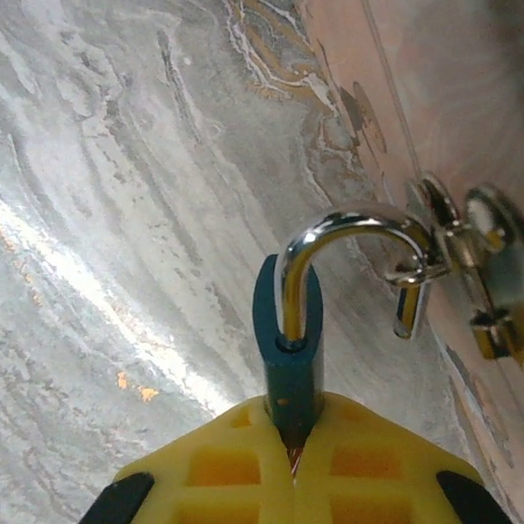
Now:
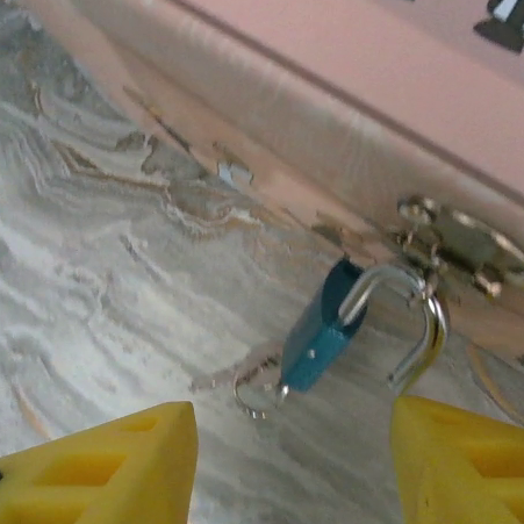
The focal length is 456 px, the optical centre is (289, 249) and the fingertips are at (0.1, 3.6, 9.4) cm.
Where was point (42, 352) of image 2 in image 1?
[16, 130]
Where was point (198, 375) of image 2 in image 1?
[187, 244]
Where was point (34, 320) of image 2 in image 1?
[16, 85]
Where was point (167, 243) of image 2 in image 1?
[215, 75]
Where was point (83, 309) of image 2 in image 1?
[81, 104]
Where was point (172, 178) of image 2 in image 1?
out of view
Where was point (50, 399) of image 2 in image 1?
[12, 188]
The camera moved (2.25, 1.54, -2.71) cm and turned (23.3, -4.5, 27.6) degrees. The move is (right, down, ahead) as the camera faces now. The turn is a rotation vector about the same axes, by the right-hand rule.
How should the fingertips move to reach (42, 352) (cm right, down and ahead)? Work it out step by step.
Match in image 1: (16, 130)
Lens distortion: small
Without the rotation = (16, 130) rotated by (-23.3, 4.5, -27.6) degrees = (74, 443)
Parallax in y = 443 - 352 = 91 px
Pixels from centre = 443 - 249 = 194 px
Depth = (focal length * move down - pixels from centre * move ahead) / parallax = (456 * 1.54 - 194 * (-2.71)) / 91 = (702.24 - (-525.74)) / 91 = 1227.98 / 91 = 13.5 cm
Right of the camera = (x - centre x) * depth / focal length = (42 - 289) * 13.5 / 456 = -7.3 cm
Down from the camera = (y - centre y) * depth / focal length = (352 - 249) * 13.5 / 456 = 3.0 cm
Offset = (right, down, depth) - fingertips = (-7.3, 3.0, 13.5) - (0.1, 3.6, 9.4) = (-7.4, -0.6, 4.1) cm
Would closing now pinch that exact spot? no
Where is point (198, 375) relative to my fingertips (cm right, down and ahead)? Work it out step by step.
Match in image 1: (187, 244)
Lens distortion: small
Without the rotation = (187, 244) rotated by (-23.3, 4.5, -27.6) degrees = (272, 476)
Parallax in y = 476 - 375 = 101 px
Pixels from centre = 476 - 249 = 227 px
Depth = (focal length * move down - pixels from centre * move ahead) / parallax = (456 * 1.54 - 227 * (-2.71)) / 101 = (702.24 - (-615.17)) / 101 = 1317.41 / 101 = 13.0 cm
Right of the camera = (x - centre x) * depth / focal length = (198 - 289) * 13.0 / 456 = -2.6 cm
Down from the camera = (y - centre y) * depth / focal length = (375 - 249) * 13.0 / 456 = 3.6 cm
Offset = (right, down, depth) - fingertips = (-2.6, 3.6, 13.0) - (0.1, 3.6, 9.4) = (-2.7, 0.0, 3.6) cm
Would closing now pinch that exact spot? no
